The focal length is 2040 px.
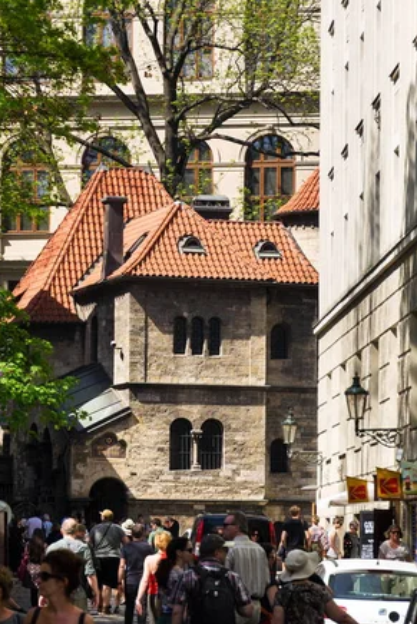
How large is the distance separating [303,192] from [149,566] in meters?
55.4

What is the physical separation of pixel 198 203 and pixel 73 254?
5239mm

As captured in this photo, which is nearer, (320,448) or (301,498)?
(320,448)

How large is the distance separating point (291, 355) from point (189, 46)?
40.9 ft

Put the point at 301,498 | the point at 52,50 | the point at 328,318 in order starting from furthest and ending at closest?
the point at 301,498 > the point at 328,318 > the point at 52,50

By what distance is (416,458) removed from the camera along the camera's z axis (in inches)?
1399

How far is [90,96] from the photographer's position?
27056mm

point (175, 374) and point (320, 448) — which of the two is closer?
point (320, 448)

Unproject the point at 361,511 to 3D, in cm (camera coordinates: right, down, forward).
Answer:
(299, 390, 3972)

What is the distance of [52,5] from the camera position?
2518 cm

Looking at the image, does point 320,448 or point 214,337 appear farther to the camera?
point 214,337

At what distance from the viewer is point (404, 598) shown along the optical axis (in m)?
21.3

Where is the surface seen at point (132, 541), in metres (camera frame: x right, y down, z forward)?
(-1.13, 3.41, 30.17)

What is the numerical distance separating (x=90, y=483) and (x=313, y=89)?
15605 millimetres

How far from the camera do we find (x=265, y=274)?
2903 inches

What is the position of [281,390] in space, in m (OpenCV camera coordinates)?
(2.63, 2.81, 73.24)

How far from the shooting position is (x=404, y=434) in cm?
3685

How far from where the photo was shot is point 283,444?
73206mm

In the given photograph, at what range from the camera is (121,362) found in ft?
238

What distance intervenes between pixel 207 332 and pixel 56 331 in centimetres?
819

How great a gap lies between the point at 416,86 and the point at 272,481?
123ft

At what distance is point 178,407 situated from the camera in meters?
72.0

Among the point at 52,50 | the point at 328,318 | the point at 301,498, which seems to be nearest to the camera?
the point at 52,50
